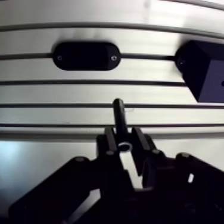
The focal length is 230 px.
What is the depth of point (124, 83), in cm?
38.4
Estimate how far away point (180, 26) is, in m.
0.309
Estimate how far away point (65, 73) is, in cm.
36.9
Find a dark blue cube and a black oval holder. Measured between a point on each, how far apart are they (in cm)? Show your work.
Dark blue cube: pixel (215, 71), depth ≈ 28.0 cm
Black oval holder: pixel (87, 56), depth ≈ 32.9 cm
Offset across the image ≈ 18.3 cm
Depth offset = 32.9 - 28.0 = 4.9 cm
Total distance = √(offset across the image² + depth offset²) = √(18.3² + 4.9²) = 18.9 cm
